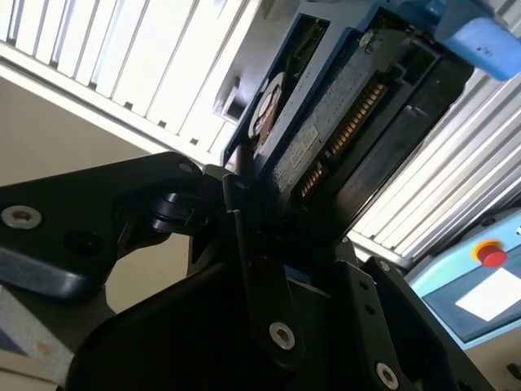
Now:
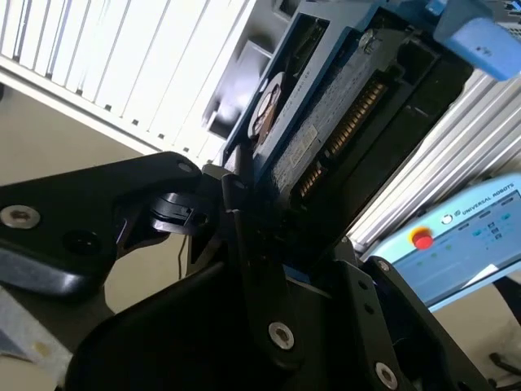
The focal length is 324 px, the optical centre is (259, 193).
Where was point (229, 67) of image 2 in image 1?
[254, 29]
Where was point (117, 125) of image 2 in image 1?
[105, 111]
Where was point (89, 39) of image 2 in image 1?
out of view
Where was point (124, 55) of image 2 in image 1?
[112, 14]
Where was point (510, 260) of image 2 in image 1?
out of view
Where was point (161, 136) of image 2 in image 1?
[162, 124]
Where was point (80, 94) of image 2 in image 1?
[55, 69]
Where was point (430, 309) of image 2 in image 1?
[486, 336]
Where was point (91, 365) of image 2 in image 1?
on the gripper
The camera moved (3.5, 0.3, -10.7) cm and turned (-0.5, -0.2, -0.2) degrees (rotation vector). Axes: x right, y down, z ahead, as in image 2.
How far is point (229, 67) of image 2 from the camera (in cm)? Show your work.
In image 1: (254, 29)
Lens distortion: small
Without the rotation = (254, 29) rotated by (0.5, 0.2, 0.2) degrees = (256, 25)
Shift in y = 25 − 67 = -42 px
Pixels from centre = 25 − 193 = -168 px
Depth = (focal length × move down − pixels from centre × move ahead) / shift = (324 × 0.3 − (-168) × (-10.7)) / (-42) = (97.2 − 1797.6) / (-42) = -1700.4 / (-42) = 40.5 cm
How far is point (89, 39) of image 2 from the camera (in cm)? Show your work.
In image 1: out of view, so can't triangulate
Estimated depth ≈ 40.3 cm
